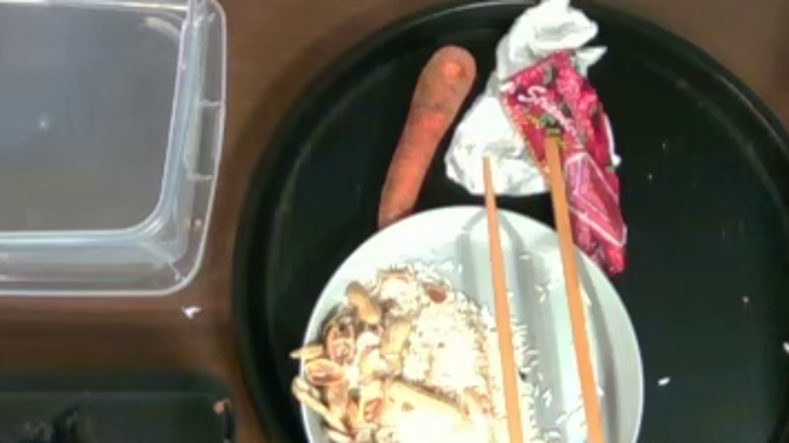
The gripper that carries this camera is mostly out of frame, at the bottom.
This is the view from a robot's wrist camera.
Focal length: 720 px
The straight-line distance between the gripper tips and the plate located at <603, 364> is 332 mm.
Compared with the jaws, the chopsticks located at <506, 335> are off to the right.
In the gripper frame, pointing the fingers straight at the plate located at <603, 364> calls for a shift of 86 mm right and 199 mm down.
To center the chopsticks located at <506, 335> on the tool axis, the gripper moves 30 mm right and 182 mm down.
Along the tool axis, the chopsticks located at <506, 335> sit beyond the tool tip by 255 mm.
